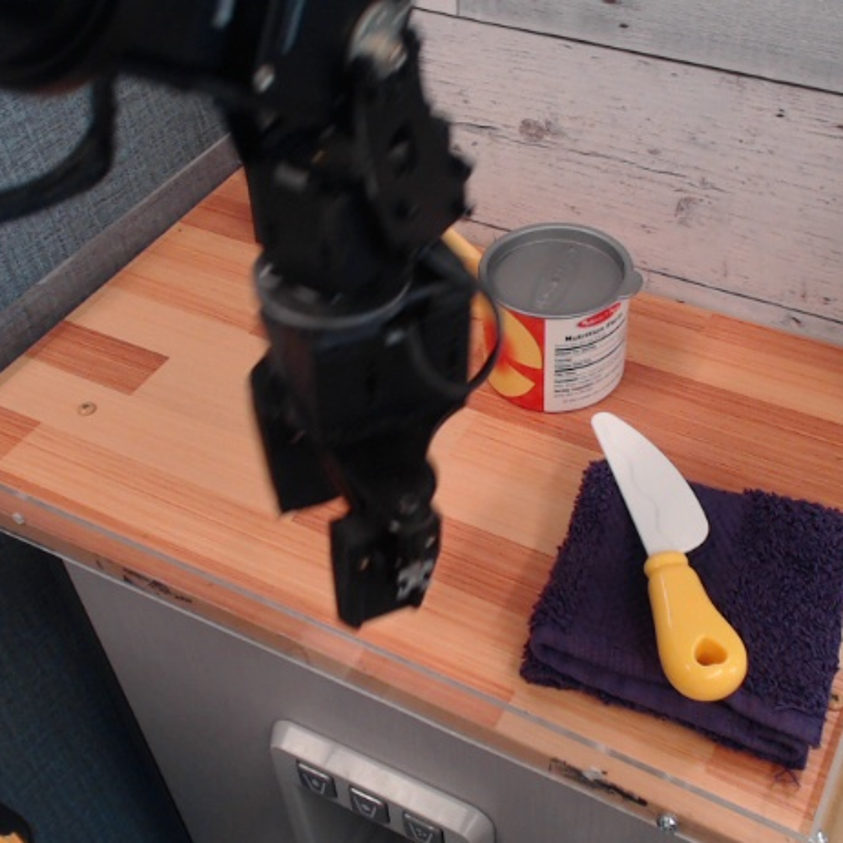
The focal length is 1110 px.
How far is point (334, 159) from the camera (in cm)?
25.8
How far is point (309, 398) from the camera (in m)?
0.298
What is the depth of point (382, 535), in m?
0.299
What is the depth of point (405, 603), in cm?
34.1
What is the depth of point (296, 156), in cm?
25.9
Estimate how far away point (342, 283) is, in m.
0.267
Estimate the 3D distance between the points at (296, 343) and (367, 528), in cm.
5.3
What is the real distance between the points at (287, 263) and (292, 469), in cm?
10.4
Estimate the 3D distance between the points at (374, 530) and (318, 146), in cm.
10.1
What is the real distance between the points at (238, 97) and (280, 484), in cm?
18.3
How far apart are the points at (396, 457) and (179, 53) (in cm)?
13.5
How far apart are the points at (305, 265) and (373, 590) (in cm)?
10.5
